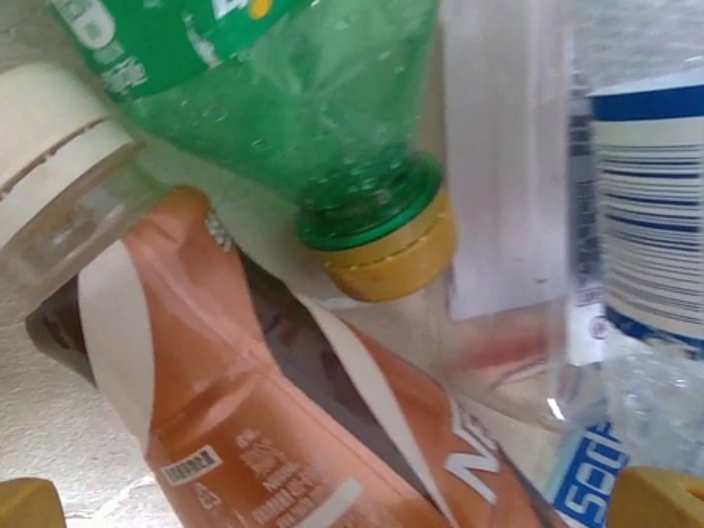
The distance from the brown-orange bottle at pixel (348, 488) to pixel (667, 458) is 59 mm.
The distance from the green bottle at pixel (287, 50) to pixel (539, 419) is 141 mm.
The distance from pixel (567, 371) to pixel (343, 140) is 71 mm.
The distance from pixel (304, 193) to pixel (369, 212) is 13 mm.
Relative to the camera, the green bottle at pixel (287, 50) sits at a depth of 86 mm.
Seen from the camera, pixel (567, 371) lies at a depth of 131 mm.
